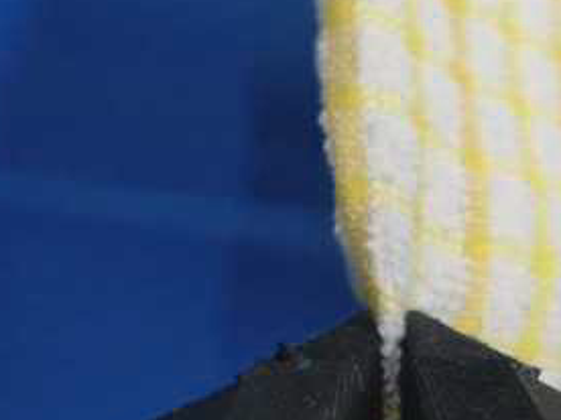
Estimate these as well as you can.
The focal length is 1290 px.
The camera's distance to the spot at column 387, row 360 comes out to 15.0 centimeters.
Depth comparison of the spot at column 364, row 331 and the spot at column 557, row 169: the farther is the spot at column 557, row 169.
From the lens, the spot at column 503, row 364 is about 12.9 centimeters away.
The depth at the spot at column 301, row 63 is 25.3 centimeters.
